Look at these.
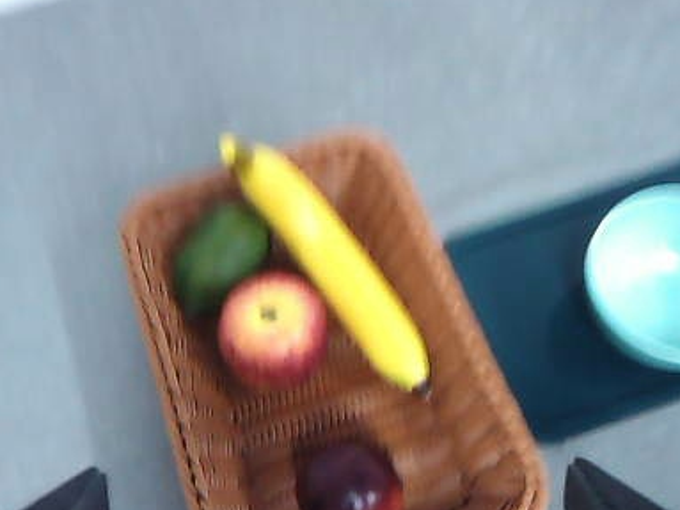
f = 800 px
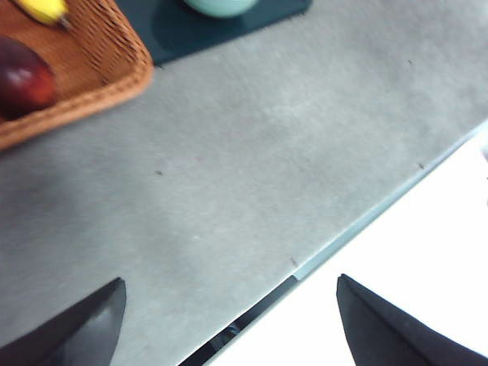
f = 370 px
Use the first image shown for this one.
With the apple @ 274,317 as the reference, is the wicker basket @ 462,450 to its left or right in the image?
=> right
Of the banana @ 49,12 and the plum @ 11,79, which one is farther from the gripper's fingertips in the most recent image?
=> banana
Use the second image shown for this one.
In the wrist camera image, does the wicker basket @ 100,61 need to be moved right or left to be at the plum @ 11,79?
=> left
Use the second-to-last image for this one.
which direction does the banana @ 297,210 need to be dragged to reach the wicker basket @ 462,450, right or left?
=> right
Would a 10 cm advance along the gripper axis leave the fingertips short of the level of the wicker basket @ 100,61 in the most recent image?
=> Yes
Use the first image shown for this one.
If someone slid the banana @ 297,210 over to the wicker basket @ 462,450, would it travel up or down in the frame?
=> down
